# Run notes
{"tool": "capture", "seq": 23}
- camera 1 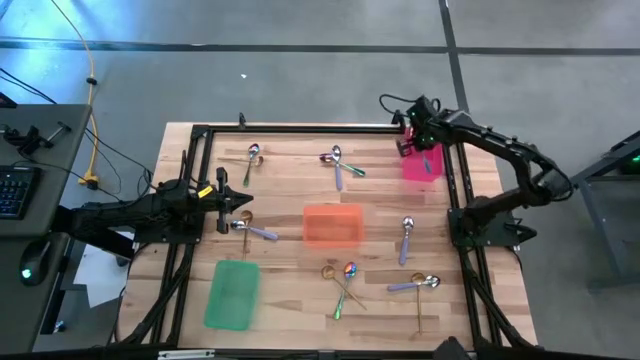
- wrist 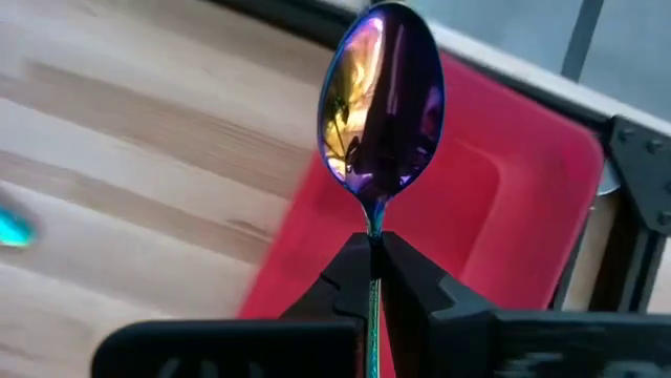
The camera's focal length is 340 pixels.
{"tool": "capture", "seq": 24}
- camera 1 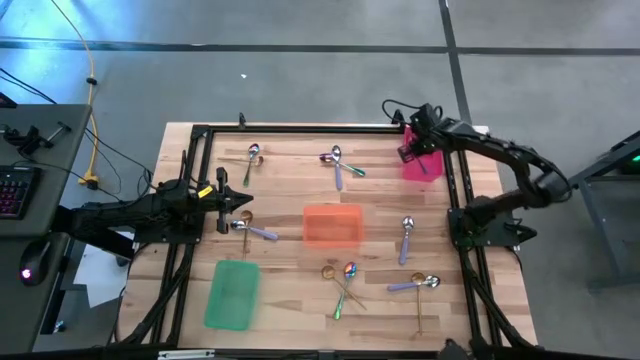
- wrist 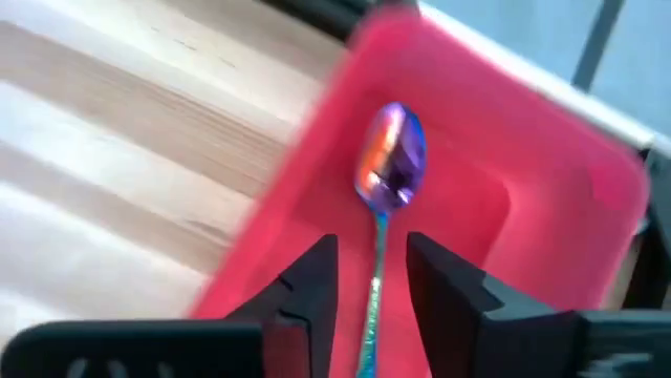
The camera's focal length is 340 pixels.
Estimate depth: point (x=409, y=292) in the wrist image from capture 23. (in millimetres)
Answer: 69 mm
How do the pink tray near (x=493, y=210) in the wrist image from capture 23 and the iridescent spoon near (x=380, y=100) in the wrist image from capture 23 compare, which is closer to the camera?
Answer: the iridescent spoon
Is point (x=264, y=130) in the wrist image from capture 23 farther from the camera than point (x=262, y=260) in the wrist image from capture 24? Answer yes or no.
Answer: yes
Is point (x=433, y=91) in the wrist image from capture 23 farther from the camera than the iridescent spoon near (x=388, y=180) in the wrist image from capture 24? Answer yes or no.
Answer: no
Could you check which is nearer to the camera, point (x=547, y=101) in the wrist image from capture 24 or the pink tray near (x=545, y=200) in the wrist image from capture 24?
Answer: point (x=547, y=101) in the wrist image from capture 24
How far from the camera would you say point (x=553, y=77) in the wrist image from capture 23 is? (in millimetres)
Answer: 215 mm
